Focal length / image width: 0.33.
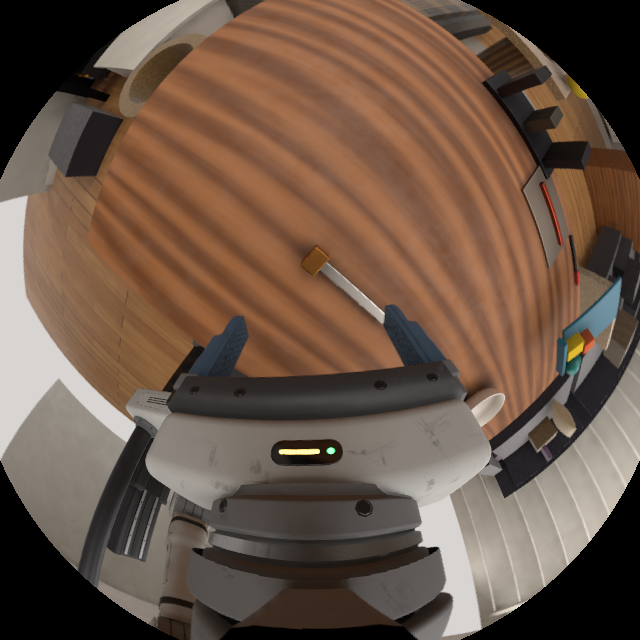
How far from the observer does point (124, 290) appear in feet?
3.379

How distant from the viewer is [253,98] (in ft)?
0.462

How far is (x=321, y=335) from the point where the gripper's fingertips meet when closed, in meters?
0.127

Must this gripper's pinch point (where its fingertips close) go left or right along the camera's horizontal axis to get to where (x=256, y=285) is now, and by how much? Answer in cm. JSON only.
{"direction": "left", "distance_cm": 7.5}

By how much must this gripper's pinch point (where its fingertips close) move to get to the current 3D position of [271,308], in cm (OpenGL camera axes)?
(-5.9, 1.6, -10.5)

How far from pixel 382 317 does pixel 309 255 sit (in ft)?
0.401

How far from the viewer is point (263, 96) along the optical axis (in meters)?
0.141

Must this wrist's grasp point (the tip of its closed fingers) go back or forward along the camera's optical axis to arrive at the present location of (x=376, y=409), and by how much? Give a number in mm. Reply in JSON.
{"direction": "back", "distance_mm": 104}

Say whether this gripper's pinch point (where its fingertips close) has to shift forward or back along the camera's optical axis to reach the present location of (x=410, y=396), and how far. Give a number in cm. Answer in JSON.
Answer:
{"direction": "back", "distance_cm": 10.1}

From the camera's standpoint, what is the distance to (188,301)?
0.261 meters

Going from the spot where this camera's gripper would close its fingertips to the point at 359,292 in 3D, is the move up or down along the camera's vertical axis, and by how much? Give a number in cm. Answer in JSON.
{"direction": "up", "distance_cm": 3.4}

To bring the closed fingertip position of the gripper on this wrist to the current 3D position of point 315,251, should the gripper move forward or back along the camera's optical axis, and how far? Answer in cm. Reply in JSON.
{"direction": "forward", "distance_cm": 4.6}

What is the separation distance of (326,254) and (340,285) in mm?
44

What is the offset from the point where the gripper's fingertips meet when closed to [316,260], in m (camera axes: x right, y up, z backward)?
(0.001, 0.063, -0.051)

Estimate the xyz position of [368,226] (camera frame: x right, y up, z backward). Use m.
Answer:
(0.056, 0.108, -0.224)

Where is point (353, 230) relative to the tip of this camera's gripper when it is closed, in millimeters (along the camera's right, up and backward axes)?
(43, 104, -62)

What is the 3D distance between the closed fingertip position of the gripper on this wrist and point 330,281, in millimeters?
104

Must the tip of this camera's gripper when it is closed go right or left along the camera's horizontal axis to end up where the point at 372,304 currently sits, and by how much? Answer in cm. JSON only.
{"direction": "right", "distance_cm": 6.9}

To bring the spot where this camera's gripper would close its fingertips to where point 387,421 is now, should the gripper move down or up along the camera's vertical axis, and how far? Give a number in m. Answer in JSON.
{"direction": "down", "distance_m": 0.029}
